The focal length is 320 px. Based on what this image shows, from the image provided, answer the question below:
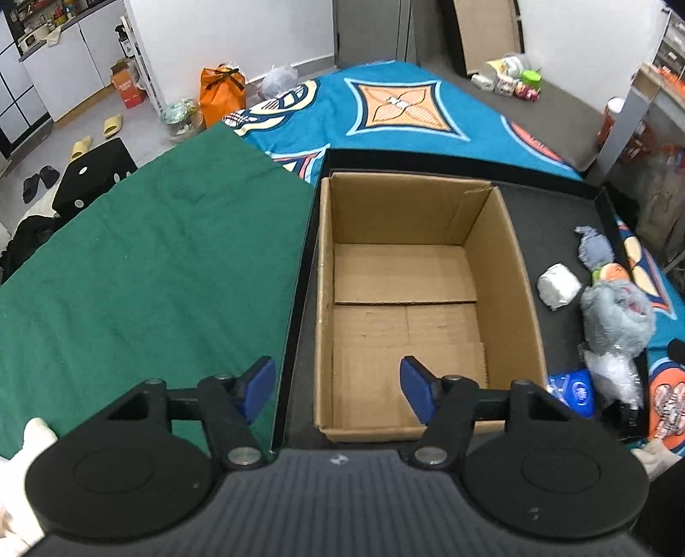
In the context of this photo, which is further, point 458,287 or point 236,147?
point 236,147

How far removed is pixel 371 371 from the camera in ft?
0.814

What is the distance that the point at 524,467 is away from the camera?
0.049 metres

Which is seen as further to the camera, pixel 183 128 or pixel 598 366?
pixel 183 128

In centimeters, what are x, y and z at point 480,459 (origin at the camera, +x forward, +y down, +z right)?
(5.4, 3.6, 3.0)

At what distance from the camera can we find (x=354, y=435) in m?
0.152

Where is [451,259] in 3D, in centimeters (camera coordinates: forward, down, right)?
(29.0, -2.6, 10.7)

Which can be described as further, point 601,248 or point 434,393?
point 601,248

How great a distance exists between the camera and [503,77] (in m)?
0.502

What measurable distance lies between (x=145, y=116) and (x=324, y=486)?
1.733 meters

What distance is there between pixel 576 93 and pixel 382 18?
80.1cm

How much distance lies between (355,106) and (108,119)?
1.531 m

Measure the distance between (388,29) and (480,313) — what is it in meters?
1.239

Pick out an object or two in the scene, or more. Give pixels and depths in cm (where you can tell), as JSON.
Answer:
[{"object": "empty cardboard box", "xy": [407, 300], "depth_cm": 27.3}, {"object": "white glove", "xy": [38, 435]}, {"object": "blue tissue pack", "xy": [574, 392], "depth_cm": 21.7}, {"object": "grey plush toy", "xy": [617, 317]}, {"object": "white wad", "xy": [559, 285], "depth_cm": 25.7}, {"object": "green cloth", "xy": [149, 266], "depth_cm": 32.4}]

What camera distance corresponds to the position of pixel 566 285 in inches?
10.09

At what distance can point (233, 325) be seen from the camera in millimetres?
287

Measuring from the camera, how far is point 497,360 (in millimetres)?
224

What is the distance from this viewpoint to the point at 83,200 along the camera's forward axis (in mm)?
713
